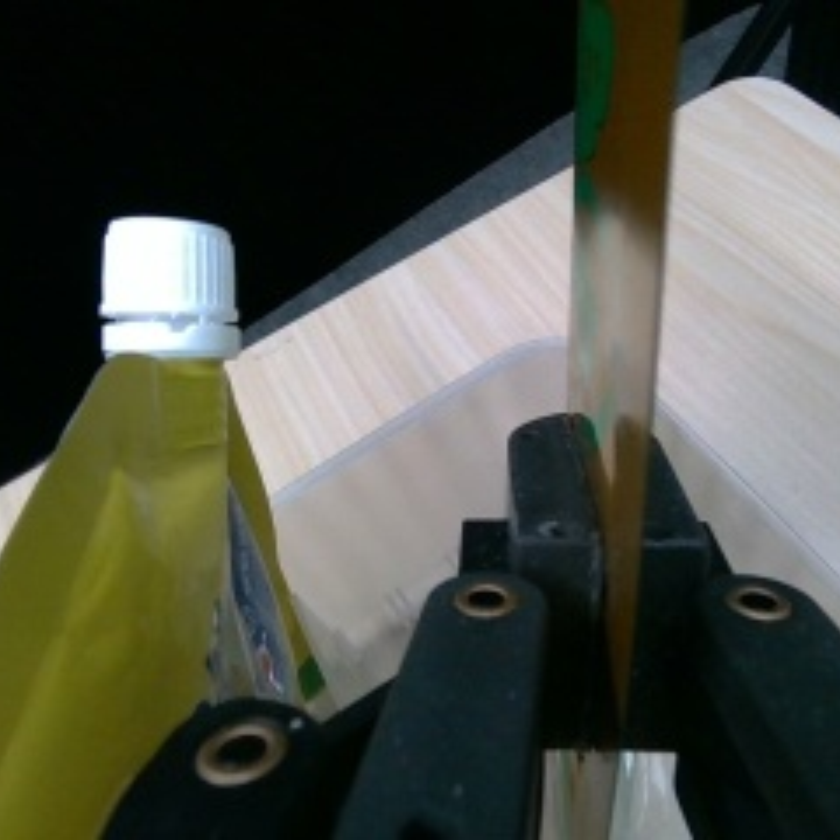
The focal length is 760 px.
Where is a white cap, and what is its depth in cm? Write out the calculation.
Location: (169, 306)
Edge pixels: (103, 288), (232, 288)
Span in the image = 232 − 103 = 129 px
True span ≈ 1.6 cm
Depth = focal length × true span / span in the image = 760 × 1.6 / 129 = 9.4 cm
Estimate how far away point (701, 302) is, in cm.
33.8
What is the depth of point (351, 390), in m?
0.346
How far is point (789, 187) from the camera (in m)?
0.365
